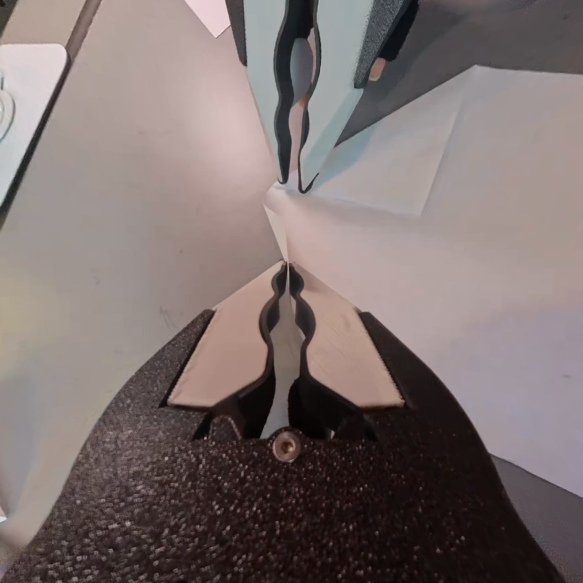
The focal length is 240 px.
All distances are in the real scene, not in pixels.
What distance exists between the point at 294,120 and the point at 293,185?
0.189 feet

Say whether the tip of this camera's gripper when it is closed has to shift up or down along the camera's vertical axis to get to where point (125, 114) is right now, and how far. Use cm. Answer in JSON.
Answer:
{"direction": "up", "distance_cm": 16.3}

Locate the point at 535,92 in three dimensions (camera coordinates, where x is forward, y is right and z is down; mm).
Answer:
(150, 149, -122)

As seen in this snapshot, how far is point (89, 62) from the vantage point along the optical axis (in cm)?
27.5

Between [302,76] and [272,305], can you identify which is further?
[302,76]

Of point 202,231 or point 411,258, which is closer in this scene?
point 411,258

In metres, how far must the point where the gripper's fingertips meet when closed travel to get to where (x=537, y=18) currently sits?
0.225

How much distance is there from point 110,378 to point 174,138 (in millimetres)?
213

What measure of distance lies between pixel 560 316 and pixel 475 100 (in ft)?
0.467

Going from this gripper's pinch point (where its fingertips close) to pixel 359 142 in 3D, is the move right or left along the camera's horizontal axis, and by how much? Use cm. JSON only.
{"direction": "right", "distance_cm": 4.9}

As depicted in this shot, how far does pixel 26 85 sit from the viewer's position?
29.4 cm

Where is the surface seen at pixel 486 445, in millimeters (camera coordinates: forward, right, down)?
(126, 100, 79)

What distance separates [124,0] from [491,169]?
423 millimetres

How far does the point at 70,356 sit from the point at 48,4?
46.4 centimetres

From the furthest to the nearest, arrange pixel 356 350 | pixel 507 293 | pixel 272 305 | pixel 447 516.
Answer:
pixel 507 293, pixel 272 305, pixel 356 350, pixel 447 516

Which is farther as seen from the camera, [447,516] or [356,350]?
[356,350]

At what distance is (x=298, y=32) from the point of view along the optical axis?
5.07 inches

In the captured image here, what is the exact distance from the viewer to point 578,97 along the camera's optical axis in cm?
14.3

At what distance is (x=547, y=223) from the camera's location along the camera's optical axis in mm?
136

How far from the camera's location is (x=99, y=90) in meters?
0.262

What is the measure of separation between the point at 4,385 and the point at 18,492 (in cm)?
9.1

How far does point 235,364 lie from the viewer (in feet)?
0.246

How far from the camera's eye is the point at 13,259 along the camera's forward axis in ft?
0.825

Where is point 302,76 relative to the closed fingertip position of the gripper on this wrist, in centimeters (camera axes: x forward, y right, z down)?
(0.6, 0.7, -12.5)

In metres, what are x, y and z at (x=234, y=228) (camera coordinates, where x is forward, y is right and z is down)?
(0.189, -0.044, -0.049)

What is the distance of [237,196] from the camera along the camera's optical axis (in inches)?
7.63

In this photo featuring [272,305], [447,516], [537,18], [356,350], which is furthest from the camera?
[537,18]
